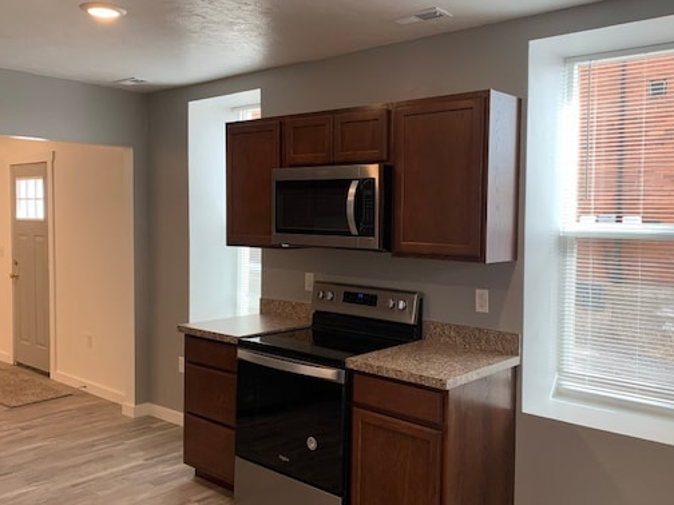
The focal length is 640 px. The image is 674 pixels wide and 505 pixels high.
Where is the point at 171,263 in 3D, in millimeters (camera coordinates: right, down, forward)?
(-1219, 83, 4784)

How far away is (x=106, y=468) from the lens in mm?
3945

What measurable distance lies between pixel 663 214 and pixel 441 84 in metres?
1.21

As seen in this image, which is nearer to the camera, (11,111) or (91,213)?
(11,111)

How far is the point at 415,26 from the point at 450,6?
0.32m

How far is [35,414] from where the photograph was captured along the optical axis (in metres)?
4.95

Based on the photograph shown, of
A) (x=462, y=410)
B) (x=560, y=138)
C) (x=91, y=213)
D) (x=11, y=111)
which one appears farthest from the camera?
(x=91, y=213)

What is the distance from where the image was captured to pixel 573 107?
3090 millimetres

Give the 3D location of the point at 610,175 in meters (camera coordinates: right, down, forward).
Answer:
(1.29, -0.36, 2.99)

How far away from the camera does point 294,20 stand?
117 inches

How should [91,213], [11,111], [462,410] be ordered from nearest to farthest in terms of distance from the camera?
[462,410] → [11,111] → [91,213]

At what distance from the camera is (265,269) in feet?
13.7

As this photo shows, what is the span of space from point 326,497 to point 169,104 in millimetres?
3097

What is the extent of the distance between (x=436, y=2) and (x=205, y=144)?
246cm

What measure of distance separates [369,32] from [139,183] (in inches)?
97.2

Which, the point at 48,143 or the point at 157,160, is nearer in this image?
the point at 157,160

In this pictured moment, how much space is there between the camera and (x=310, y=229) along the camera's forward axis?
329 cm

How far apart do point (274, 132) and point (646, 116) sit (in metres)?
1.88

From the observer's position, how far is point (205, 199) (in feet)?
15.4

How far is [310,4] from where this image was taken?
8.97ft

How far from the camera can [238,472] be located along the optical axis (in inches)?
134

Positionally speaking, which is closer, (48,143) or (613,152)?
(613,152)

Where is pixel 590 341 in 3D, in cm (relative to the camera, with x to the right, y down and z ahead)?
(123, 43, 307)
